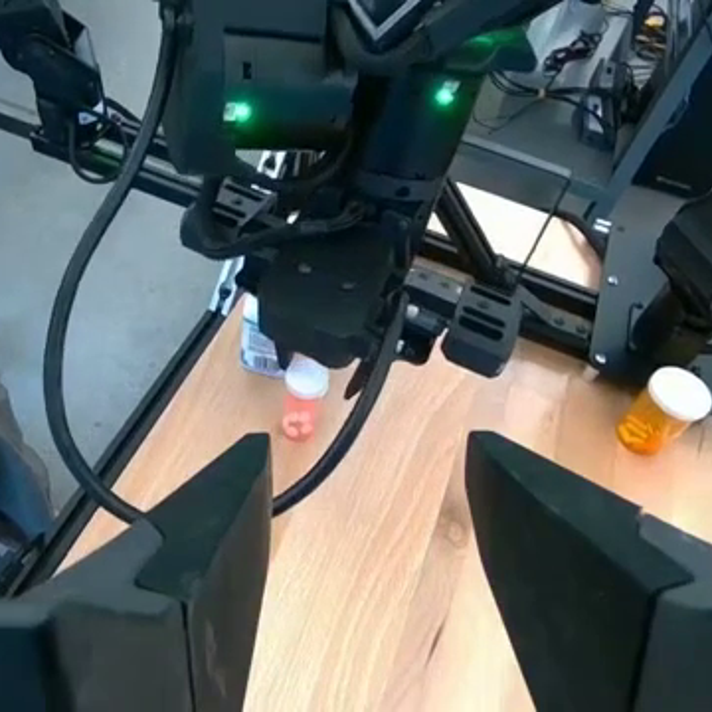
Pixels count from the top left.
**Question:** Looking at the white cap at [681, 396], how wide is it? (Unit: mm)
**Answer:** 46 millimeters

